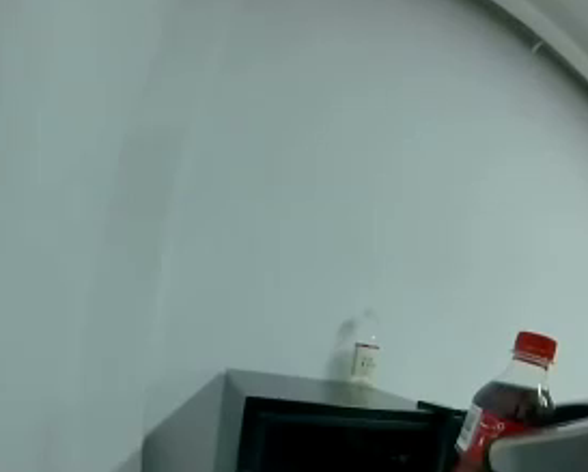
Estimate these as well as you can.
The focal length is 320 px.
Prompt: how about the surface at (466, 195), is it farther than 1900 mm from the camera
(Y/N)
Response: N

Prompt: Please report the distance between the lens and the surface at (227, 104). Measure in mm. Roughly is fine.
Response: Around 911 mm

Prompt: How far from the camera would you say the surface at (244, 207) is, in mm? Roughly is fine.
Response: Around 848 mm

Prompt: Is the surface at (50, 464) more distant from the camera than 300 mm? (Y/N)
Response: Y

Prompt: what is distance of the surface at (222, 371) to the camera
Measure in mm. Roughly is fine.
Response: Around 730 mm

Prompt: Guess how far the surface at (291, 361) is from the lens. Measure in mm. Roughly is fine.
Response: Around 777 mm

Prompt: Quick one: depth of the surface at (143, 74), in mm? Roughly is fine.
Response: Around 795 mm

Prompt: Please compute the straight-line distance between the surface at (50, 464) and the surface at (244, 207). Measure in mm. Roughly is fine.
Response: Around 743 mm

